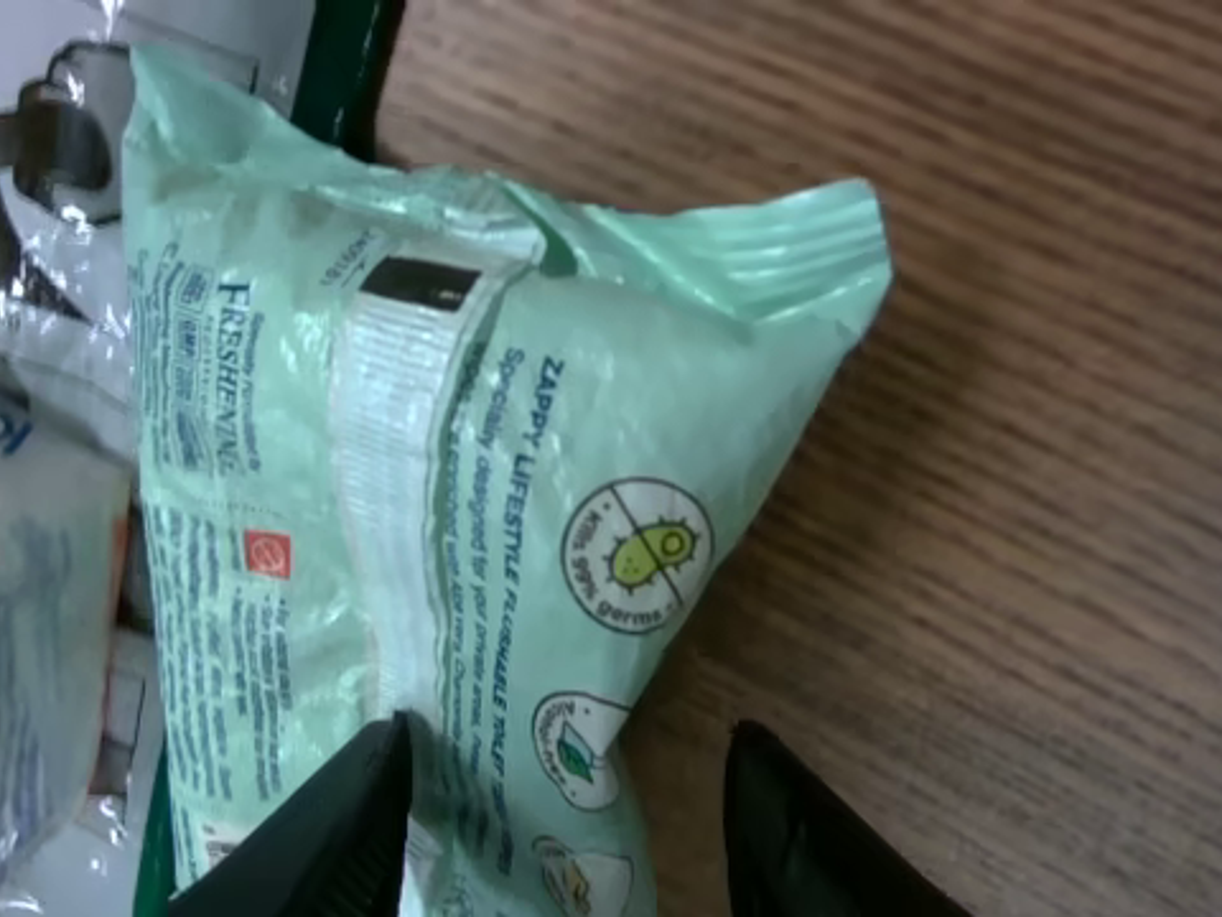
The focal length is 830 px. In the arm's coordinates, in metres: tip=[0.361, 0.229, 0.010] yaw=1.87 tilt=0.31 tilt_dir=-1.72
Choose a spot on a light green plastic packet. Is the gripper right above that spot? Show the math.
Light green plastic packet: pixel (482, 378)
Going straight down, the gripper lands at: (566, 758)
Offset right in the picture: about -0.006 m
Offset up in the picture: about 0.045 m
Picture right, in the arm's axes = (cos(yaw), sin(yaw)) = (cos(1.87), sin(1.87)) = (-0.295, 0.956)
Picture up, in the arm's axes = (-sin(yaw), cos(yaw)) = (-0.956, -0.295)
Move = offset right * picture right + offset up * picture up = -0.006 * (-0.295, 0.956) + 0.045 * (-0.956, -0.295) = (-0.041, -0.019) m
New position = tip + move = (0.361, 0.229) + (-0.041, -0.019) = (0.320, 0.210) m
Length of the move = sqrt((-0.041)^2 + (-0.019)^2) = 0.045 m
Lined up (within 0.02 m)? 0.045 >= 0.02, so no
